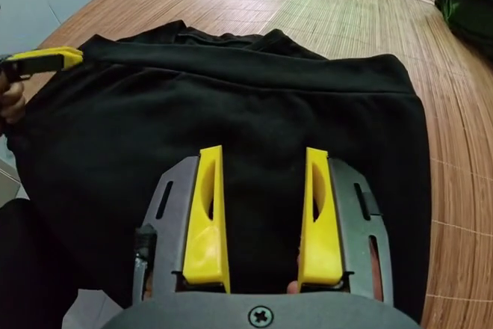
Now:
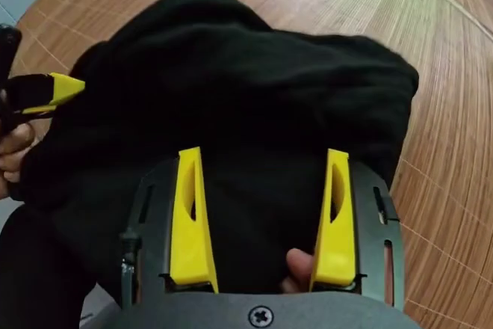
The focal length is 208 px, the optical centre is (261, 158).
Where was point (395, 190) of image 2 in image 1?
hidden
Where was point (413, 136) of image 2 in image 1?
hidden
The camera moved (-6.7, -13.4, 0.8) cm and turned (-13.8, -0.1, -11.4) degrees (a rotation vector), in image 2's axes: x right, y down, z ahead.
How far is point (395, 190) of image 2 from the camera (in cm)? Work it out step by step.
Same point in image 1: hidden, so can't triangulate
Depth by eye: about 19.2 cm
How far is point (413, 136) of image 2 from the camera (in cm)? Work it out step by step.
Same point in image 1: hidden, so can't triangulate
Depth by eye: about 20.8 cm
